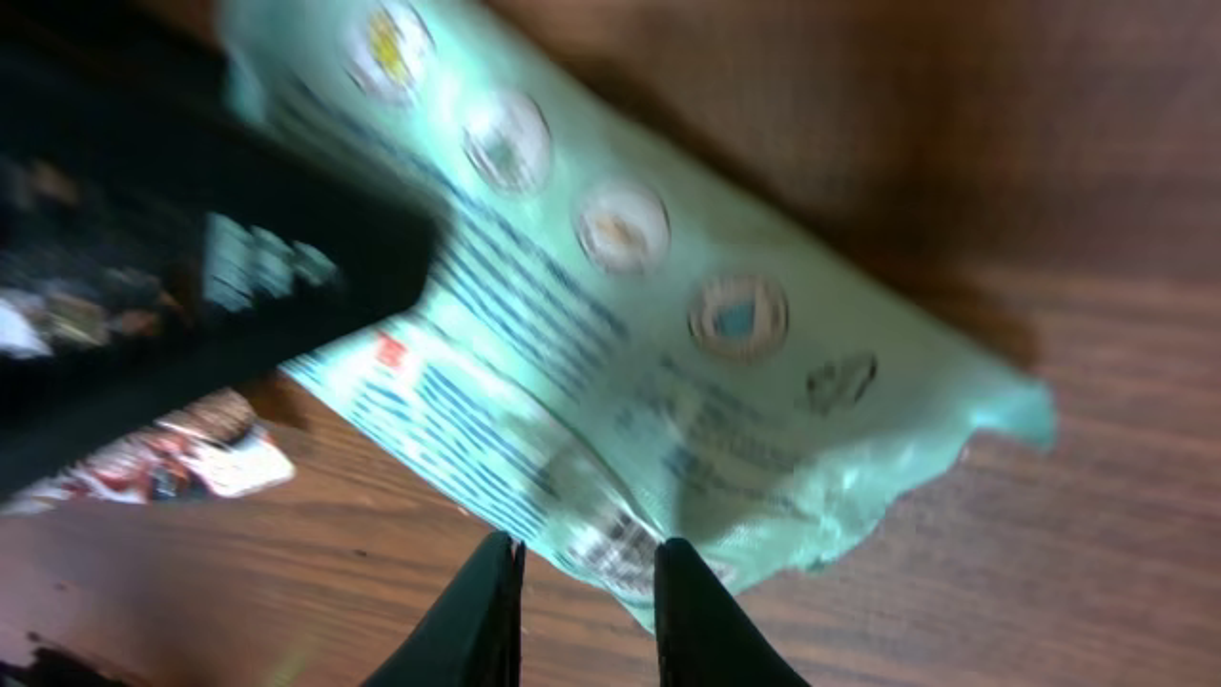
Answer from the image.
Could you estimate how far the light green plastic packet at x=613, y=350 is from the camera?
approximately 10 cm
